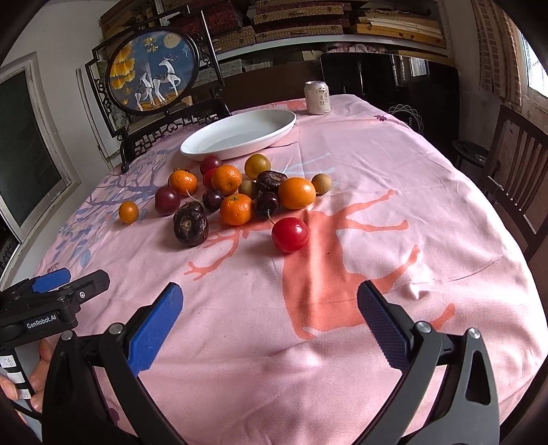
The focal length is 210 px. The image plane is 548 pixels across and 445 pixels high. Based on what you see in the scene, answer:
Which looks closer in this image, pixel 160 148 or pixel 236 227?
pixel 236 227

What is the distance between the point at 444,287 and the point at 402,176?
165 mm

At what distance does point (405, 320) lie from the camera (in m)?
0.07

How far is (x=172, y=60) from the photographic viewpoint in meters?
0.45

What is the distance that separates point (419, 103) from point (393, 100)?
1.743 feet

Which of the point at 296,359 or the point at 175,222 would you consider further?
the point at 175,222

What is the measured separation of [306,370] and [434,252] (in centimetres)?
14.8

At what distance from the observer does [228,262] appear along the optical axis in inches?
7.72

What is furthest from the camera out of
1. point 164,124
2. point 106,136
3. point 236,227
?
point 106,136

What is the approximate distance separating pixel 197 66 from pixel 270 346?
0.71m

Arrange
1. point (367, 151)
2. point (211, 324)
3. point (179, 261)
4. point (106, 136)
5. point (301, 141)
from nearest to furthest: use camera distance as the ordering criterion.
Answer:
point (211, 324), point (179, 261), point (367, 151), point (301, 141), point (106, 136)

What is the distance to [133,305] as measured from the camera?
170 mm

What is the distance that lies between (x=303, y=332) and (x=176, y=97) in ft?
2.26

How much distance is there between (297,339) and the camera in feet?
0.43

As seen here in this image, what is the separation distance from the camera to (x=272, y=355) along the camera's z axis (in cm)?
12.4

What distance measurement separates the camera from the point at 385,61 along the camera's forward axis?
5.660ft

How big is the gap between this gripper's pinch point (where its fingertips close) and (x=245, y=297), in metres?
0.05

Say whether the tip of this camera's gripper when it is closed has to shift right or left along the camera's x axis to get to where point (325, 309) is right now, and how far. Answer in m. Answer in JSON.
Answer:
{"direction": "right", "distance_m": 0.039}

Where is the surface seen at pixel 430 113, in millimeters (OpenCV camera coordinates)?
(1434, -999, 1305)

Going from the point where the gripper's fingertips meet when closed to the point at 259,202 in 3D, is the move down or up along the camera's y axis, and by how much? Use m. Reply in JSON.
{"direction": "up", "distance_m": 0.059}

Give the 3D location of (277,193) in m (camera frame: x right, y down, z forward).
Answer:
(0.007, -0.032, 0.228)

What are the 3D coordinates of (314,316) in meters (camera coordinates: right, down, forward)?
(0.031, 0.067, 0.140)

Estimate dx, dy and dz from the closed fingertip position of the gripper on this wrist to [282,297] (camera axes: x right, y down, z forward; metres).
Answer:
(0.007, 0.021, 0.030)

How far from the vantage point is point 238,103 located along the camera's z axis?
1168mm

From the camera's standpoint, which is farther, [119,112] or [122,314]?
[119,112]

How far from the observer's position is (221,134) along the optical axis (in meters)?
0.48

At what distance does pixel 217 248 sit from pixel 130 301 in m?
0.11
